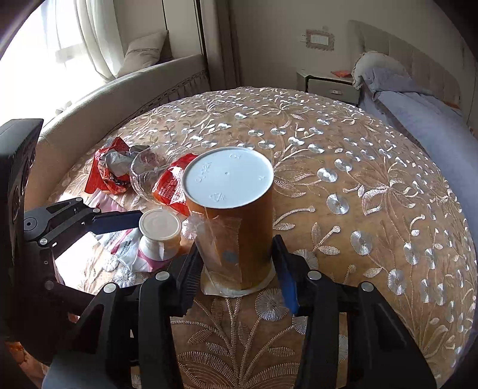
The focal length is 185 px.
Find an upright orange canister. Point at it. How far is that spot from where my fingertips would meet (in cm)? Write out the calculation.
Where the fingertips would meet: at (239, 247), depth ≈ 12.9 cm
Upright orange canister: at (236, 215), depth ≈ 6.7 cm
Ahead = object depth - fingertip depth = 6.7 - 12.9 = -6.2 cm
Right of the fingertips ≈ -0.2 cm
Down from the fingertips ≈ -2.9 cm
Distance = sqrt(ahead^2 + right^2 + down^2) = sqrt((-6.2)^2 + (-0.2)^2 + (-2.9)^2) = 6.8 cm
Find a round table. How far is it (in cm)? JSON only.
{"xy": [358, 186], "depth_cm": 17.4}
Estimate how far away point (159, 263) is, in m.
0.12
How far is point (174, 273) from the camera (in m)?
0.08
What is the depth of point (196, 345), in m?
0.09
